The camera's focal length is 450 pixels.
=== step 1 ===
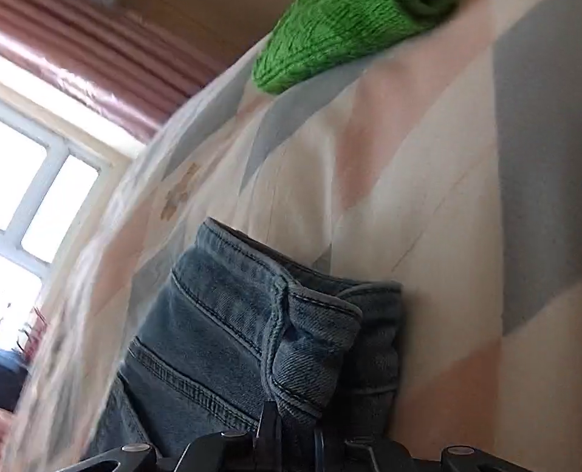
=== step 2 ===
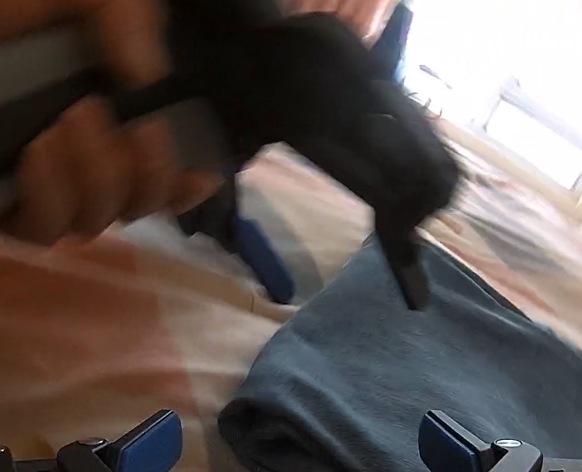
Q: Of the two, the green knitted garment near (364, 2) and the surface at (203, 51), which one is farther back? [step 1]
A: the surface at (203, 51)
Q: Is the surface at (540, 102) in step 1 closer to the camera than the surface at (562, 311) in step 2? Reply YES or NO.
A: YES
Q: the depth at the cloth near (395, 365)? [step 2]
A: roughly 18.8 cm
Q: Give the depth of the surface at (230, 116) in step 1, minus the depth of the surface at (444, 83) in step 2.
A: -187.0 cm
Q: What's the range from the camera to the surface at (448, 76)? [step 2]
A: roughly 267.0 cm
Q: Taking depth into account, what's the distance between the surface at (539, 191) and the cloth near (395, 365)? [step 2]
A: roughly 286.5 cm
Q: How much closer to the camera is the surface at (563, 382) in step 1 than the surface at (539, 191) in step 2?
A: 247.7 cm
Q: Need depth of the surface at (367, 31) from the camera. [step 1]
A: roughly 30.6 cm
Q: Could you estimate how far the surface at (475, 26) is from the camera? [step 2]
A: roughly 251.4 cm
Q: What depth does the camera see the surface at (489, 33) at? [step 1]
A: roughly 21.0 cm
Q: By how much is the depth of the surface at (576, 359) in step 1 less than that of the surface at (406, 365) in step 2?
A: 8.5 cm
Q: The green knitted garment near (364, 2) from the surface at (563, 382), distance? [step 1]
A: roughly 28.4 cm
